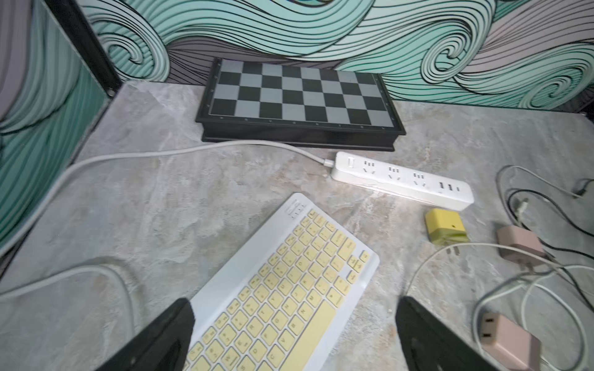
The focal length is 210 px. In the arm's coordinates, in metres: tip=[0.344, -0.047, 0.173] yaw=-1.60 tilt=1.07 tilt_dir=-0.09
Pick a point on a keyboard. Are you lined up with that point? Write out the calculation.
Keyboard: at (273, 308)
Spot straight below the gripper: (277, 326)
Error right in the picture ≈ -0.005 m
Error up in the picture ≈ 0.017 m
Picture right, in the arm's axes = (cos(yaw), sin(yaw)) = (cos(-1.60), sin(-1.60)) = (-0.029, -1.000)
Picture up, in the arm's axes = (-sin(yaw), cos(yaw)) = (1.000, -0.029)
Move = error right × picture right + error up × picture up = -0.005 × (-0.029, -1.000) + 0.017 × (1.000, -0.029) = (0.017, 0.005) m
Target = tip + move = (0.344, -0.047) + (0.017, 0.005) = (0.361, -0.042) m
Distance to move = √(0.017² + 0.005²) = 0.018 m
Lined up (within 0.02 m)? 0.018 < 0.02, so yes
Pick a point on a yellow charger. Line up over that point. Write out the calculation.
Yellow charger: at (446, 231)
Spot straight below the gripper: (277, 326)
Error right in the picture ≈ 0.232 m
Error up in the picture ≈ 0.106 m
Picture right, in the arm's axes = (cos(yaw), sin(yaw)) = (cos(-1.60), sin(-1.60)) = (-0.029, -1.000)
Picture up, in the arm's axes = (-sin(yaw), cos(yaw)) = (1.000, -0.029)
Move = error right × picture right + error up × picture up = 0.232 × (-0.029, -1.000) + 0.106 × (1.000, -0.029) = (0.099, -0.235) m
Target = tip + move = (0.344, -0.047) + (0.099, -0.235) = (0.443, -0.282) m
Distance to move = √(0.099² + (-0.235)²) = 0.255 m
Lined up to begin with (within 0.02 m)? 0.255 ≥ 0.02, so no
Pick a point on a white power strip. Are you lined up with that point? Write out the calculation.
White power strip: at (388, 178)
Spot straight below the gripper: (277, 326)
Error right in the picture ≈ 0.171 m
Error up in the picture ≈ 0.189 m
Picture right, in the arm's axes = (cos(yaw), sin(yaw)) = (cos(-1.60), sin(-1.60)) = (-0.029, -1.000)
Picture up, in the arm's axes = (-sin(yaw), cos(yaw)) = (1.000, -0.029)
Move = error right × picture right + error up × picture up = 0.171 × (-0.029, -1.000) + 0.189 × (1.000, -0.029) = (0.184, -0.176) m
Target = tip + move = (0.344, -0.047) + (0.184, -0.176) = (0.528, -0.223) m
Distance to move = √(0.184² + (-0.176)²) = 0.255 m
Lined up (within 0.02 m)? 0.255 ≥ 0.02, so no
